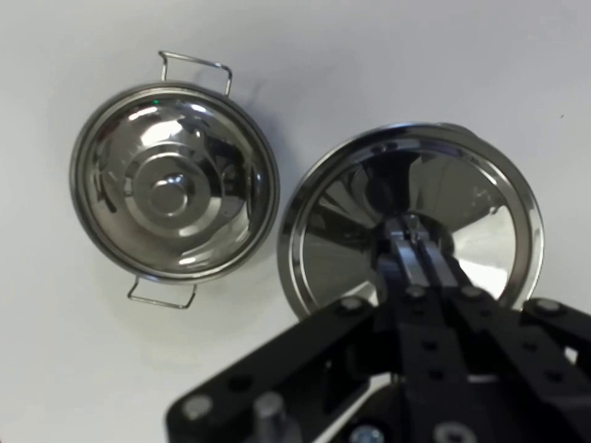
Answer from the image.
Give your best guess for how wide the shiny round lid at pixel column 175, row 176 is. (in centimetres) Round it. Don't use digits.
ten centimetres
